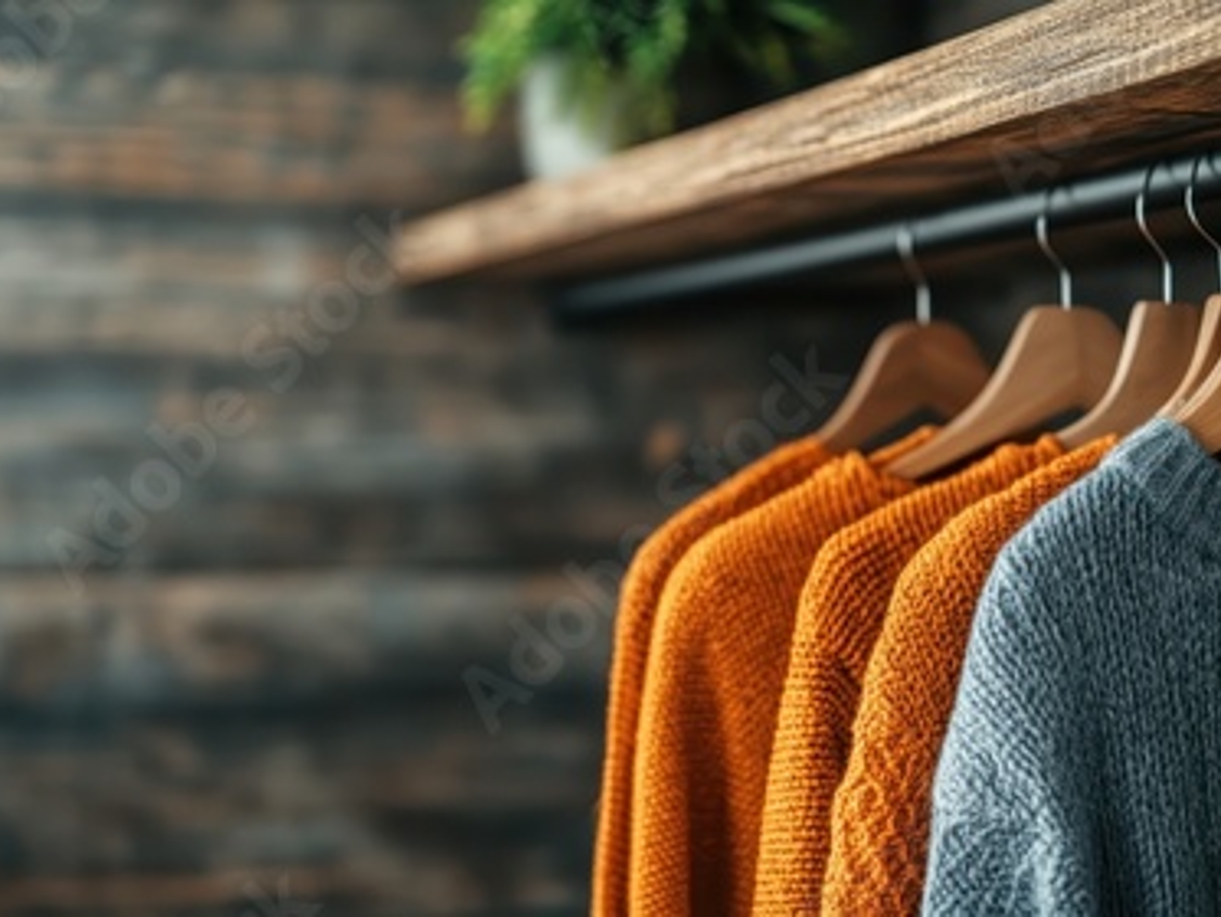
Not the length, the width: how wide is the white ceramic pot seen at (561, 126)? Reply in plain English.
Side to side, the width of the white ceramic pot seen at (561, 126) is about 10 cm.
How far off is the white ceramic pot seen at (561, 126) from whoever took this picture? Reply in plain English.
The estimated depth of the white ceramic pot seen at (561, 126) from the camera is 292 cm.
